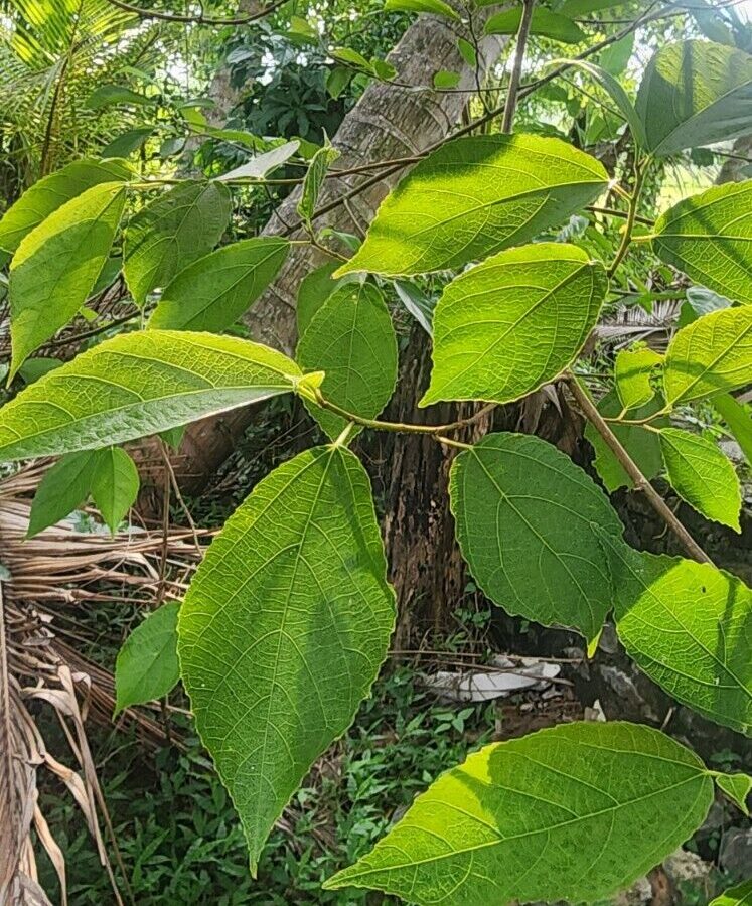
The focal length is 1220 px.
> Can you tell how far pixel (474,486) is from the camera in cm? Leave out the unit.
105.8
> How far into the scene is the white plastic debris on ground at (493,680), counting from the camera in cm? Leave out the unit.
280.4
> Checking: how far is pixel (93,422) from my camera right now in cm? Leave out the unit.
98.8
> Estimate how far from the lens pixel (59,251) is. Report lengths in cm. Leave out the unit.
115.8
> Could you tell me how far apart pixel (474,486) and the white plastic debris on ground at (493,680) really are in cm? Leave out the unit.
182.3
